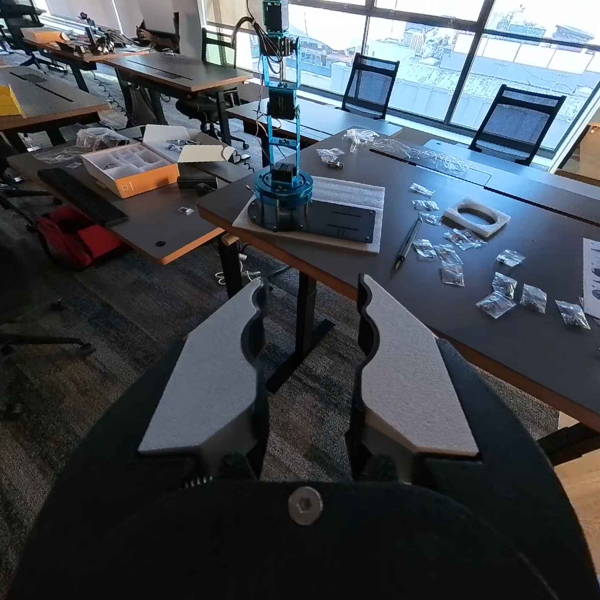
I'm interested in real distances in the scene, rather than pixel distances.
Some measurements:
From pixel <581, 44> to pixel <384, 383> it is 4.080 m.
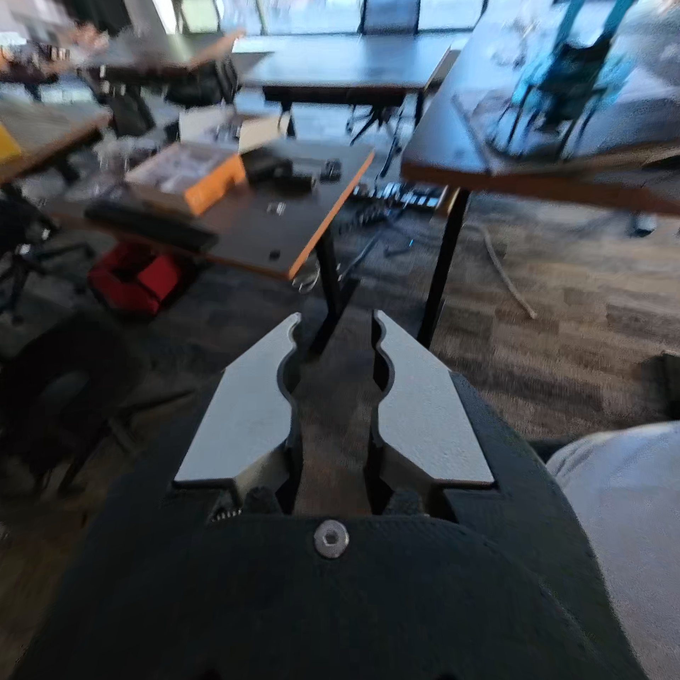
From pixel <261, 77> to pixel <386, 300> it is 1.639 m.
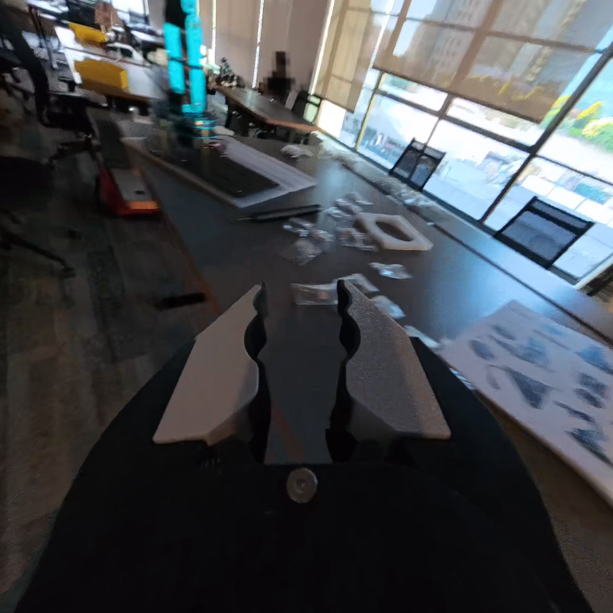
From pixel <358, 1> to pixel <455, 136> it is 2.569 m.
